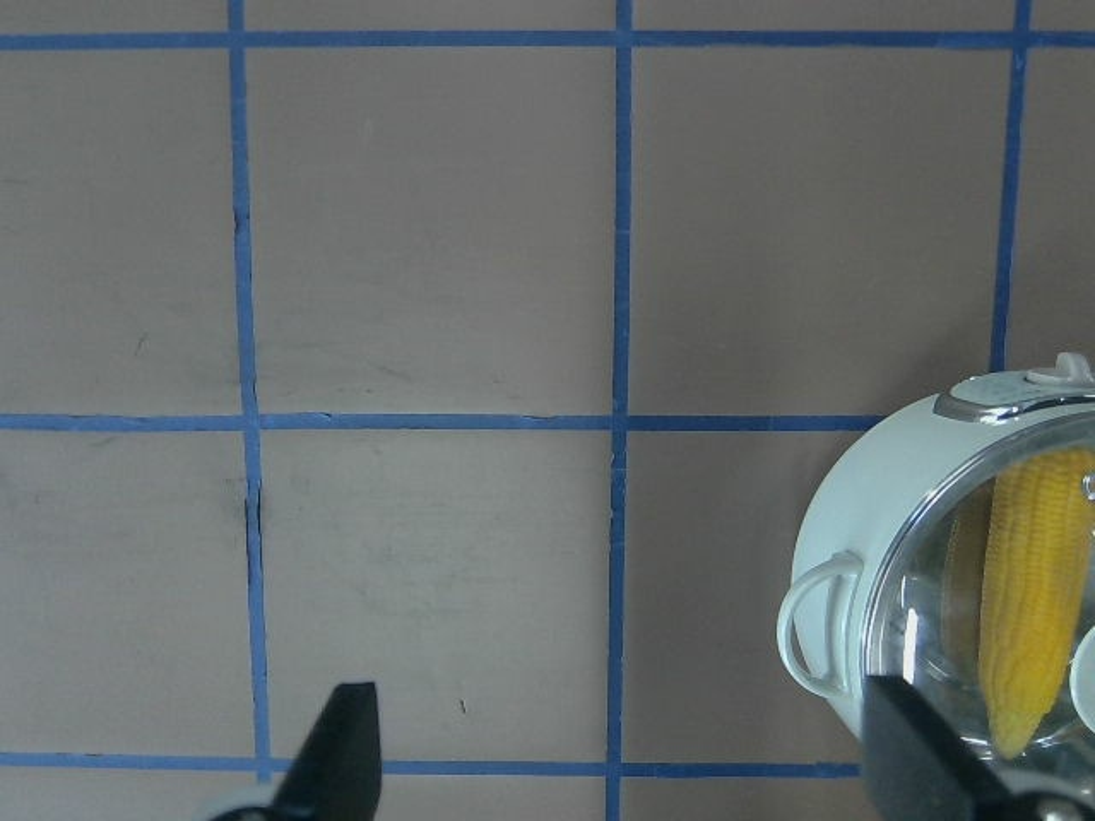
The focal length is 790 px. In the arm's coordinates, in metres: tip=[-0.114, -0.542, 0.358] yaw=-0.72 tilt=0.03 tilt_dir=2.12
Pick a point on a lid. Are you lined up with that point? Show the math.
Lid: pixel (982, 599)
Going straight down, the gripper lands at: (585, 447)
Gap right in the picture: about 0.229 m
Gap up in the picture: about -0.082 m
Picture right, in the arm's axes = (cos(yaw), sin(yaw)) = (cos(-0.72), sin(-0.72)) = (0.752, -0.659)
Picture up, in the arm's axes = (-sin(yaw), cos(yaw)) = (0.659, 0.752)
Move = gap right * picture right + gap up * picture up = 0.229 * (0.752, -0.659) + (-0.082) * (0.659, 0.752) = (0.118, -0.213) m
Target = tip + move = (-0.114, -0.542) + (0.118, -0.213) = (0.004, -0.755) m
Distance to move = sqrt(0.118^2 + (-0.213)^2) = 0.244 m
Lined up (within 0.02 m)? 0.244 >= 0.02, so no
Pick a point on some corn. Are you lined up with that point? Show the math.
Corn: pixel (1044, 517)
Going straight down, the gripper lands at: (585, 447)
Gap right in the picture: about 0.245 m
Gap up in the picture: about -0.027 m
Picture right, in the arm's axes = (cos(yaw), sin(yaw)) = (cos(-0.72), sin(-0.72)) = (0.752, -0.659)
Picture up, in the arm's axes = (-sin(yaw), cos(yaw)) = (0.659, 0.752)
Move = gap right * picture right + gap up * picture up = 0.245 * (0.752, -0.659) + (-0.027) * (0.659, 0.752) = (0.166, -0.182) m
Target = tip + move = (-0.114, -0.542) + (0.166, -0.182) = (0.052, -0.724) m
Distance to move = sqrt(0.166^2 + (-0.182)^2) = 0.246 m
Lined up (within 0.02 m)? 0.246 >= 0.02, so no
